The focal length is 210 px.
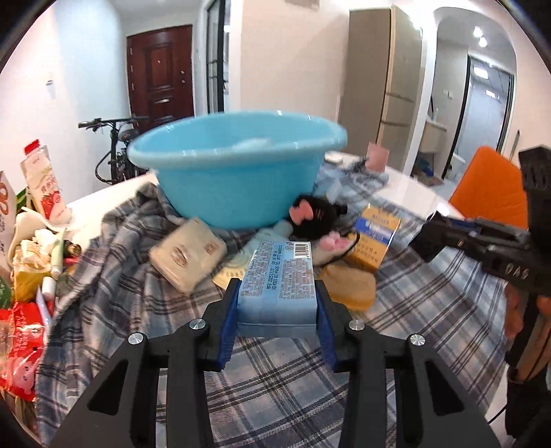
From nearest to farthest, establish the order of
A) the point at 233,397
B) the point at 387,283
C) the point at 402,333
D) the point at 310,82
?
the point at 233,397 < the point at 402,333 < the point at 387,283 < the point at 310,82

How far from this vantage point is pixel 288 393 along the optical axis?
0.428ft

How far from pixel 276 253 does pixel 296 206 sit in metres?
0.10

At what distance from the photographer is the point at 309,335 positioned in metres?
0.10

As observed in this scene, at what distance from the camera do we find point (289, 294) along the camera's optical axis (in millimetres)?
106

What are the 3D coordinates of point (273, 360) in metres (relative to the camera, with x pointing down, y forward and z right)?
(0.109, 0.154, 0.000)

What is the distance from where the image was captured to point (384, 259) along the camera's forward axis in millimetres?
246

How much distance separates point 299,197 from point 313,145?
0.07 m

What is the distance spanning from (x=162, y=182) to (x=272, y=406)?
25.2 cm

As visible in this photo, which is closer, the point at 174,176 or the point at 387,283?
the point at 174,176

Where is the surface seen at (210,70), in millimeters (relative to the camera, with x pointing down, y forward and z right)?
(-2073, 2076, -827)

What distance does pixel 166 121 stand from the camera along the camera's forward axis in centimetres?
307.4

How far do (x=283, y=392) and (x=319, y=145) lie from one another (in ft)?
0.70

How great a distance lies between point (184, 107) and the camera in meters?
3.08

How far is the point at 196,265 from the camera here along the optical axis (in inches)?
8.04

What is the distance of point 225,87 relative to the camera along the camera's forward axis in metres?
1.97

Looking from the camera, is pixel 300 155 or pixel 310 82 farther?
pixel 310 82

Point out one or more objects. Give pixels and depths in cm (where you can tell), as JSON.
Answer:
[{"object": "black plush toy", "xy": [317, 219], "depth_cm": 22.6}, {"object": "yellow-blue pack", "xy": [375, 237], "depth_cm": 23.3}, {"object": "beige packet", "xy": [187, 253], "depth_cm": 20.4}, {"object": "pale blue tissue pack", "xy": [279, 275], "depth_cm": 12.0}, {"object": "light blue basin", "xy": [238, 165]}]
